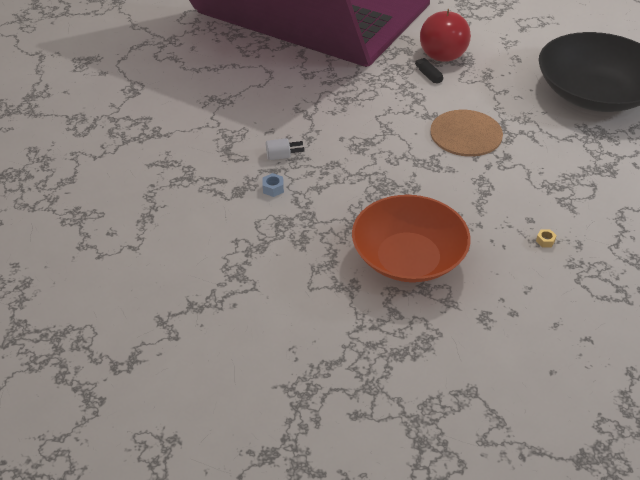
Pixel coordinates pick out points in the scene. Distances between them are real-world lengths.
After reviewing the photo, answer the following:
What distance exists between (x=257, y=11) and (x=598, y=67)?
0.50m

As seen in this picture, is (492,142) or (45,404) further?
(492,142)

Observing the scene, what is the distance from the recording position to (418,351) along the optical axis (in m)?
0.83

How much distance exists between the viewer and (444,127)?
108.4 centimetres

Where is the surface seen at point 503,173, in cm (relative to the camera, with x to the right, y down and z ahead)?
(23.2, -8.4, 102.4)

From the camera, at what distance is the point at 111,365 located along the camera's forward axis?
0.82 m

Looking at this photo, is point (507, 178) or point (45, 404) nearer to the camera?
point (45, 404)

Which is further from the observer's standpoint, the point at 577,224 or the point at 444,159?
the point at 444,159

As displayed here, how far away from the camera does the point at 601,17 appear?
1.28 meters

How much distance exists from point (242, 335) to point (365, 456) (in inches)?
7.37

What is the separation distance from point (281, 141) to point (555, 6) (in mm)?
568

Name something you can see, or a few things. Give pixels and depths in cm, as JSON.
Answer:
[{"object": "bowl", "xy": [411, 237], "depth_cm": 94.0}, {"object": "coaster", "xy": [466, 133], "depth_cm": 107.4}]

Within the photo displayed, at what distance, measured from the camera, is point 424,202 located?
3.087 ft

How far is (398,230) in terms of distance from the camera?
94.5 centimetres

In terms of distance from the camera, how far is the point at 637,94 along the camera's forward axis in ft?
3.69

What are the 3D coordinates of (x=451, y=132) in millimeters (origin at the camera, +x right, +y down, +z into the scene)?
(175, -143, 1076)

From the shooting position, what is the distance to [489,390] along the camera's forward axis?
79.7cm

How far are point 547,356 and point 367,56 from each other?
0.54m
